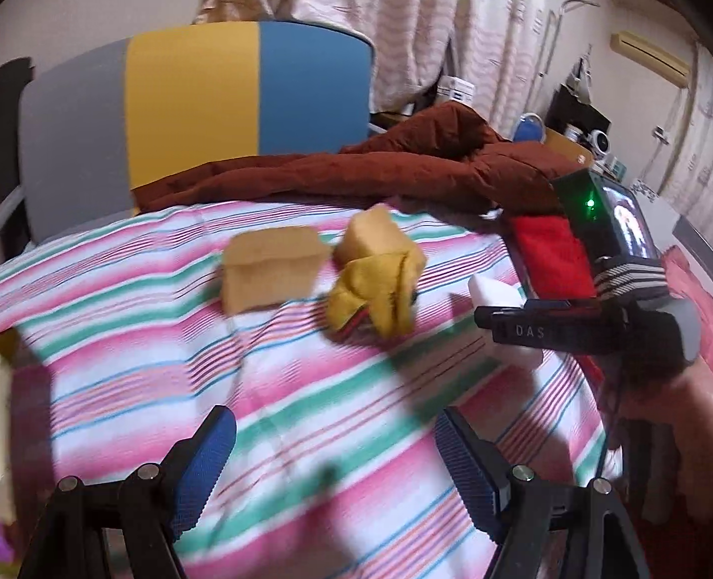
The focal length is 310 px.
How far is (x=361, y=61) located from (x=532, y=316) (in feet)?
3.310

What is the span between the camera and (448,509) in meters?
0.143

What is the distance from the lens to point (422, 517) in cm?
13.7

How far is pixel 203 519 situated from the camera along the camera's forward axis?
0.377 feet

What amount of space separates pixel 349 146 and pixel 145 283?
16.85 inches

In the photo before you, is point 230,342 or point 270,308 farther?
point 270,308

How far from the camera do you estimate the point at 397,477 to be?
0.508ft

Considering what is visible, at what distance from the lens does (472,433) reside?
8.9 cm

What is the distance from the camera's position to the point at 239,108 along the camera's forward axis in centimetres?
70.9

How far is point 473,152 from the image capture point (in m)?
0.485

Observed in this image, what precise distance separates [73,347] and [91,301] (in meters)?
0.054

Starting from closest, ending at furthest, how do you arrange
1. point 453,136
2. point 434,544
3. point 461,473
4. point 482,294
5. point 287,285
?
point 461,473 → point 434,544 → point 287,285 → point 482,294 → point 453,136

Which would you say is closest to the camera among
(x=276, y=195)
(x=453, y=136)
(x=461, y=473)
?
(x=461, y=473)

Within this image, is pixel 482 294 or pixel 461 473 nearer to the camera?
pixel 461 473

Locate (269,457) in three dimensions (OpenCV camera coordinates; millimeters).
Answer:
(-48, 93, 149)

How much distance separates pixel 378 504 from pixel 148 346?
193 millimetres

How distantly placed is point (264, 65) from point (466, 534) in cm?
100.7

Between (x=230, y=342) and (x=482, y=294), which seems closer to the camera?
(x=230, y=342)

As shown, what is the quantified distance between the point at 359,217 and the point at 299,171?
140 millimetres

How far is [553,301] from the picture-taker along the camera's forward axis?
22.9 centimetres

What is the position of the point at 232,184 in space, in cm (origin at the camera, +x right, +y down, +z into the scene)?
(-15.8, -14.1, 36.2)

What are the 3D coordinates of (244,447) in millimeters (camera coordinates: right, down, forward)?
(-63, 89, 149)

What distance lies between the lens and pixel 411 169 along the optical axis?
376 mm
